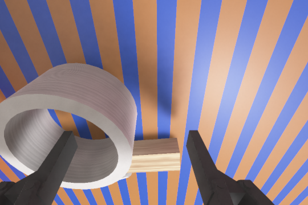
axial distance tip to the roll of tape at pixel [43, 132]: 0.012 metres
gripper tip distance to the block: 0.038 metres
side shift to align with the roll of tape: Left by 0.081 metres
